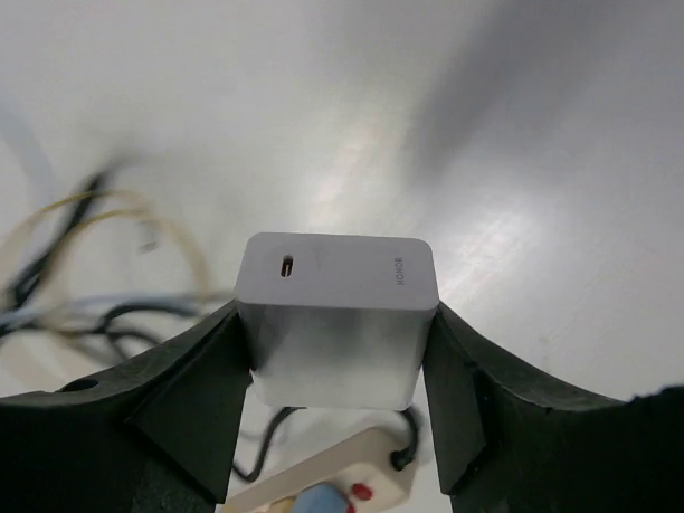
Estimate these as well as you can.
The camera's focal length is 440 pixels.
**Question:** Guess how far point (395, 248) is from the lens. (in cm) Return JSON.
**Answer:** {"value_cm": 12.8}

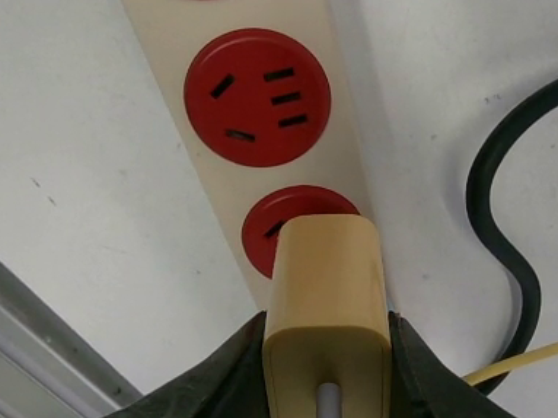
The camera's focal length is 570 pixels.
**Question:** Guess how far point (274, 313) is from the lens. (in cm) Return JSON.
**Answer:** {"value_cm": 12.3}

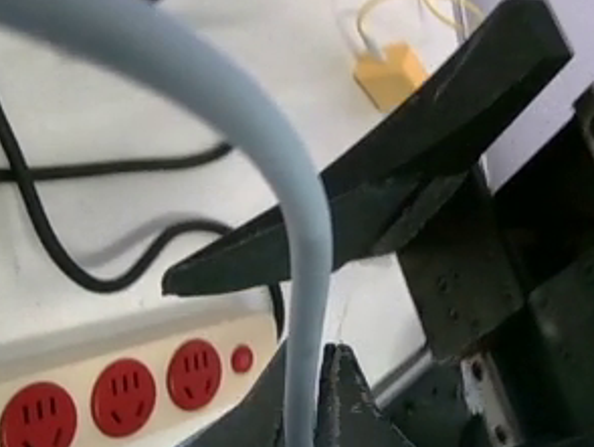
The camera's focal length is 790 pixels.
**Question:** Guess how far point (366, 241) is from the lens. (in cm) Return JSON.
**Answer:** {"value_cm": 23.0}

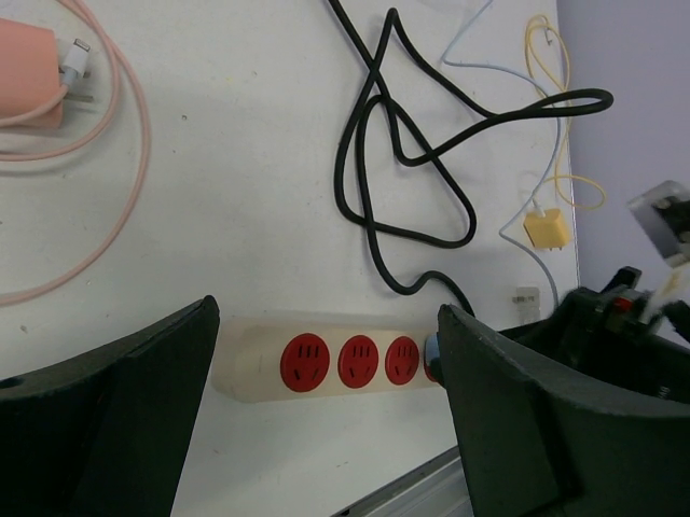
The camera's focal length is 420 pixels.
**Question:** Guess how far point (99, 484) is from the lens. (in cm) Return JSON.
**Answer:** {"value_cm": 8.0}

